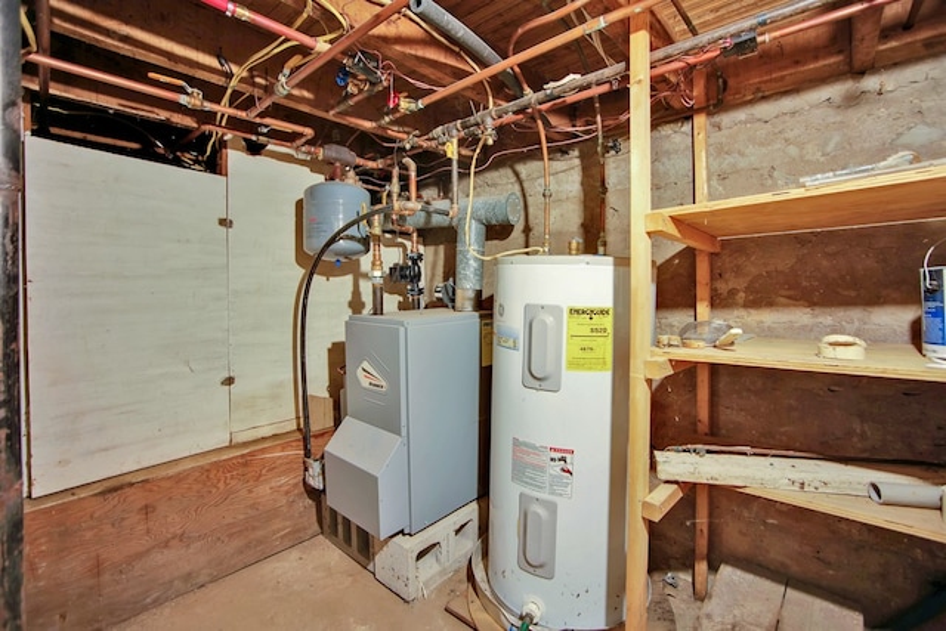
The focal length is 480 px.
Prompt: How broad is the white furnace cabinet located at (405, 421)?
[A] 1.6 ft [B] 2.3 ft
Response: [A] 1.6 ft

Prompt: What is the true length of the white furnace cabinet located at (405, 421), not its size in pixels?
[A] 5.3 ft [B] 2.8 ft [C] 0.8 ft [D] 1.4 ft
Response: [B] 2.8 ft

Prompt: Give me the longest visible dimension of the wooden beam located at (702, 367).
[A] 12.6 ft [B] 6.2 ft [C] 17.9 ft [D] 8.9 ft
Response: [B] 6.2 ft

